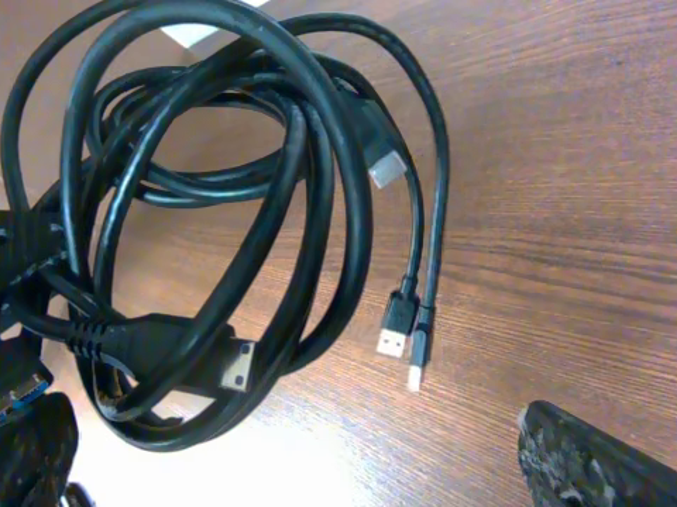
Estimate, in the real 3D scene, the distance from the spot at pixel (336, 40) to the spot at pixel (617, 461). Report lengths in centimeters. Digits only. 53.9
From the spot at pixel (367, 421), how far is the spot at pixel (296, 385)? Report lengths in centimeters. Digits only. 7.5
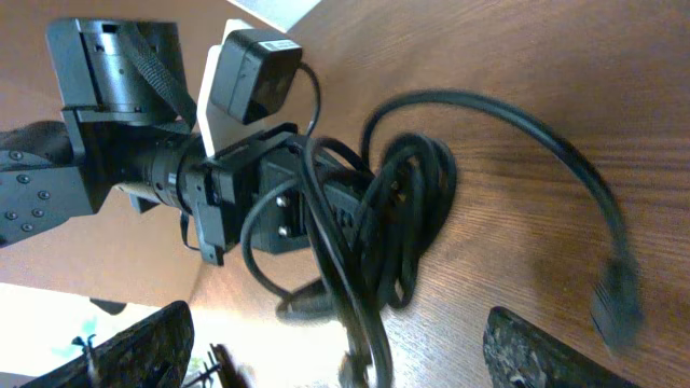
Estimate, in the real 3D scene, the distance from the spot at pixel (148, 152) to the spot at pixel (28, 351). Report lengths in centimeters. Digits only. 271.4
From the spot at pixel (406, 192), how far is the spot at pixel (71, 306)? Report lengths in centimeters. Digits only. 272.4
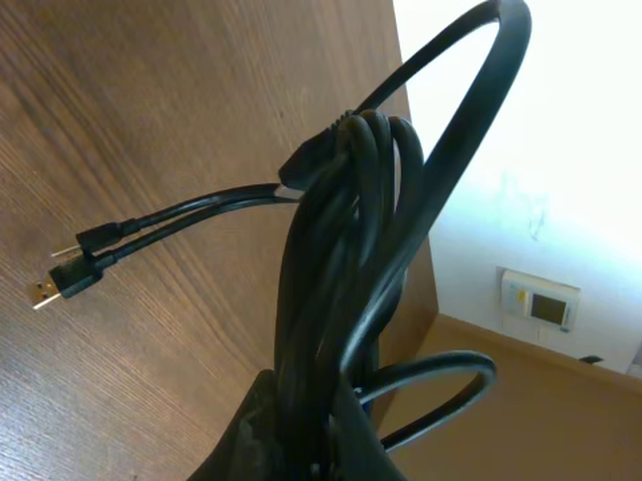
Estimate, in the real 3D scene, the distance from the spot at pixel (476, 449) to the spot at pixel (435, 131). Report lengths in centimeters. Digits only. 59.5
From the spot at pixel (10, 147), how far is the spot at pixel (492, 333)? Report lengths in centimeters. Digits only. 93.9
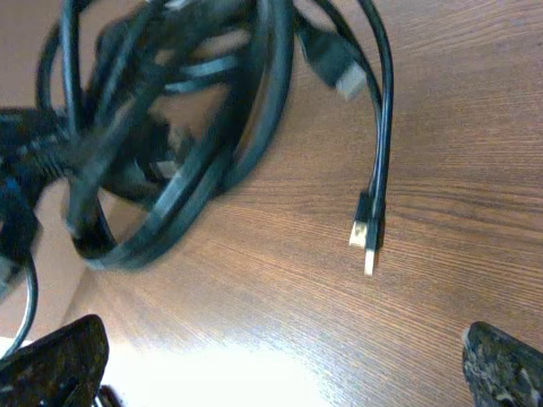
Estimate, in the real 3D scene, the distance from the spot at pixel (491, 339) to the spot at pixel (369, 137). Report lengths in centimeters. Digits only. 29.4
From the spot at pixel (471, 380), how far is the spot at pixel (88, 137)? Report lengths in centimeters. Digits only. 14.3
